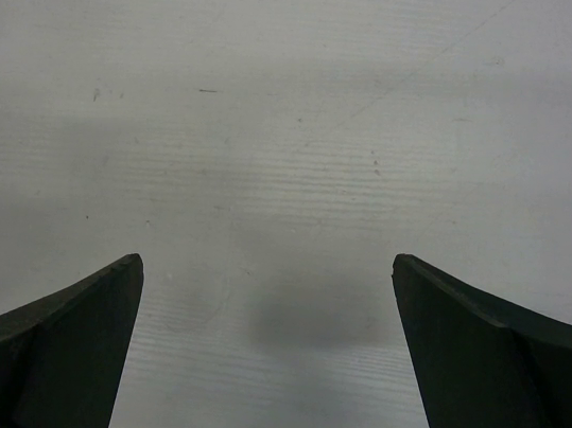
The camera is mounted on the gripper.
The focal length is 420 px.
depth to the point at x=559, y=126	205 mm.
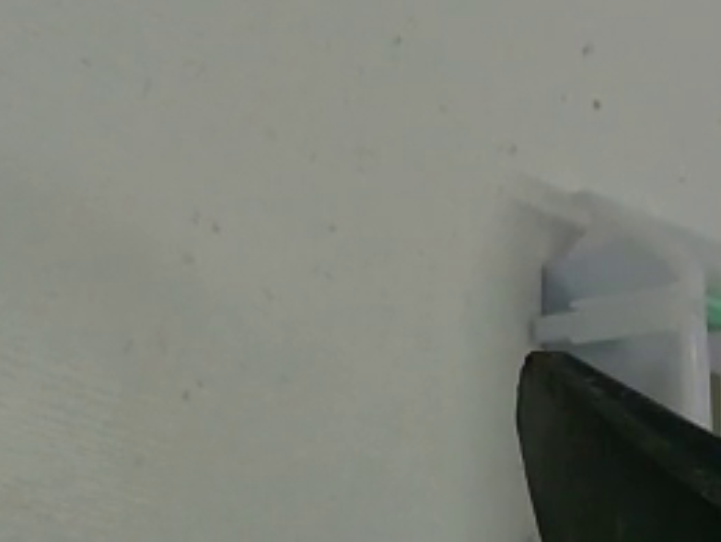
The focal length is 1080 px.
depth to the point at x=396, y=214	423 mm.
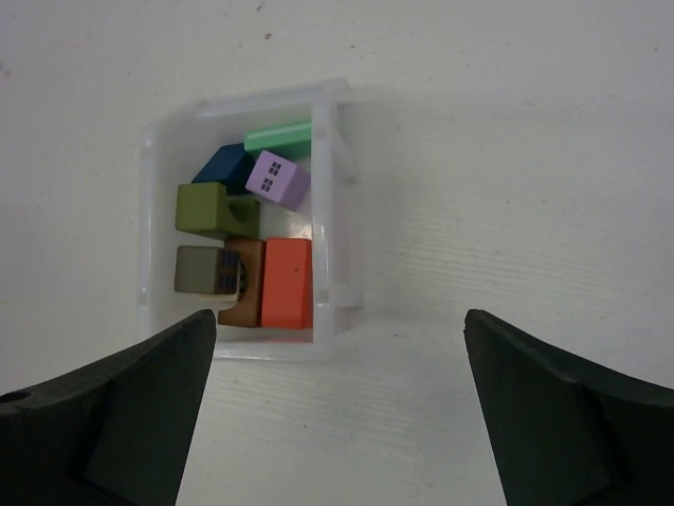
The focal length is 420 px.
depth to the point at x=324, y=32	318 mm.
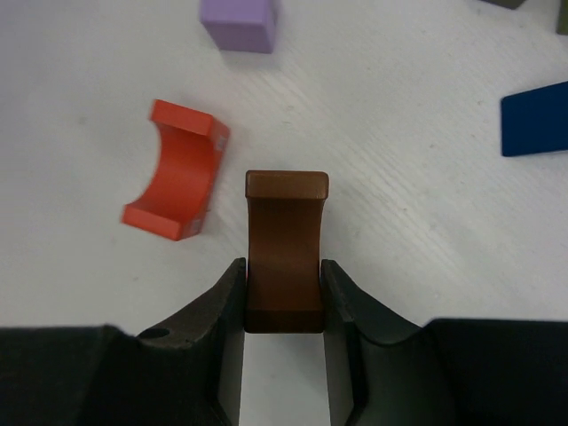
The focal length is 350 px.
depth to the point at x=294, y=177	125 mm.
